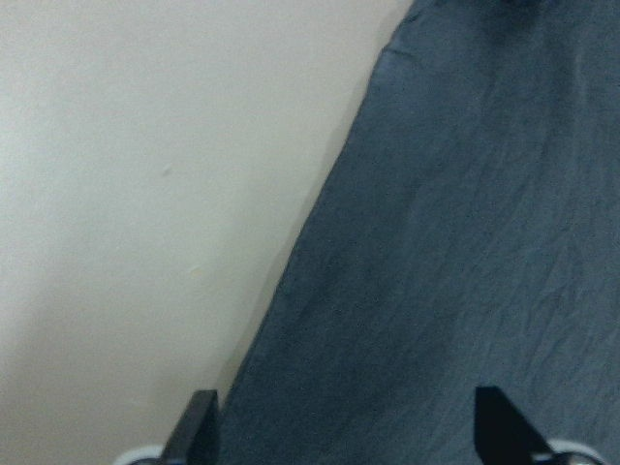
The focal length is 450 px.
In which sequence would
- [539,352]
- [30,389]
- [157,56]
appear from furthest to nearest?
[539,352] → [157,56] → [30,389]

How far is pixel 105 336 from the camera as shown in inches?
7.59

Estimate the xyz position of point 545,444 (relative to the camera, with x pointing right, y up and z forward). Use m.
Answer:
(0.056, -0.050, 0.107)

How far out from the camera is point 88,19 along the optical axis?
19.9 centimetres

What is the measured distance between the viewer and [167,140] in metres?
0.208

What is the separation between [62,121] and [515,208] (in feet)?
0.772

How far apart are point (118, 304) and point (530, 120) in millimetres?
245

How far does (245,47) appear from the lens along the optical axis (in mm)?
227

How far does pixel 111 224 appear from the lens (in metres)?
0.197

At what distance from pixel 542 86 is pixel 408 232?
12.8cm

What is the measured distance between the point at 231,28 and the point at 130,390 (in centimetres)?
17.7

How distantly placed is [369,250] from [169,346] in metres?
0.106

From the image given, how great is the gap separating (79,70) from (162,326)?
118mm

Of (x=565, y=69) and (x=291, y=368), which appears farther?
(x=565, y=69)

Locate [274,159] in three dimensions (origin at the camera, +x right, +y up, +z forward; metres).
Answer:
(-0.018, 0.038, 0.229)

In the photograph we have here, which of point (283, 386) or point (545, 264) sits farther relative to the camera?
point (545, 264)

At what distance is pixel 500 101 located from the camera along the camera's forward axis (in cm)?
26.2

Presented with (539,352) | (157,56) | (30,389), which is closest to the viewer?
(30,389)

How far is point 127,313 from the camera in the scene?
197 millimetres

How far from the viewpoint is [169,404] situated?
0.659ft

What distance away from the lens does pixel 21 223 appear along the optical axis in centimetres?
18.3

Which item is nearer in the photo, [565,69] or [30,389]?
[30,389]

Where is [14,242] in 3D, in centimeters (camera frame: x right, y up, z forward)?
(-12.0, -0.3, 18.2)
